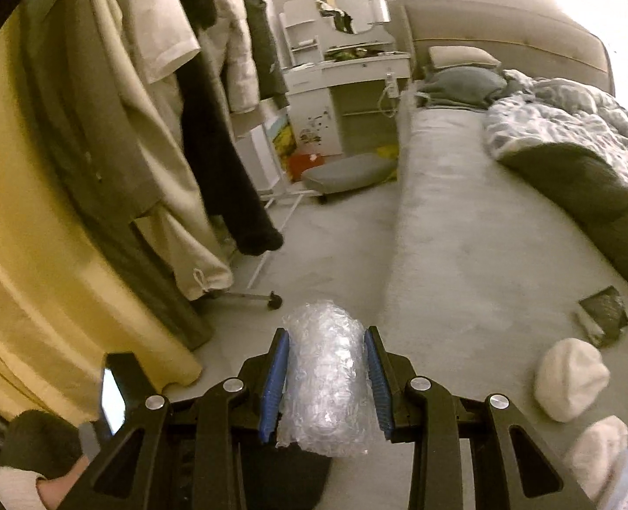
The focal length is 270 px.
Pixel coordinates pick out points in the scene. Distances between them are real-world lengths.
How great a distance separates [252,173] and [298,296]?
2.603 feet

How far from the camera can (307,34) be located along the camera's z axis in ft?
4.30

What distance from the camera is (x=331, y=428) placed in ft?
0.25

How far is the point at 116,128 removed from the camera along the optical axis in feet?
0.97

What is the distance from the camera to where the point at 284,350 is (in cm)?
10.2

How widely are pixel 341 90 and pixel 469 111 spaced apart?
919 millimetres

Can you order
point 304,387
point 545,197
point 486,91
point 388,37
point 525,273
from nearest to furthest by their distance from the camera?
point 304,387 → point 525,273 → point 545,197 → point 486,91 → point 388,37

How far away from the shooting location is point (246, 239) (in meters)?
0.63

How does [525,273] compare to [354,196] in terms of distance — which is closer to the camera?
[525,273]

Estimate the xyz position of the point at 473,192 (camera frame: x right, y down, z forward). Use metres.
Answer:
(0.259, -0.104, 0.375)

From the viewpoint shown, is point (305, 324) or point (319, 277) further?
point (319, 277)

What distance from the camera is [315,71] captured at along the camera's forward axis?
1270mm

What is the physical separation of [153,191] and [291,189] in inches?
43.94

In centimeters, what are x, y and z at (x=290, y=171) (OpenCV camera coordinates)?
(-14.2, -50.4, 156.5)

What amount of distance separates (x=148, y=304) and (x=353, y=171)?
109.8 cm

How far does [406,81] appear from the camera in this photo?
3.927ft

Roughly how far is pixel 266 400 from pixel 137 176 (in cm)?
42.4

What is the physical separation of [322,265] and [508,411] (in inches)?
36.82

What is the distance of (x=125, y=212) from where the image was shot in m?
0.35

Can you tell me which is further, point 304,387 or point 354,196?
point 354,196

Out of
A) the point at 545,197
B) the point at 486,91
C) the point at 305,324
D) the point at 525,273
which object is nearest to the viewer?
the point at 305,324

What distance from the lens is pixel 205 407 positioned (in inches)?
2.42

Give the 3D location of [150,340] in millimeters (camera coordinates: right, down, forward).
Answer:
(-430, 217, 581)
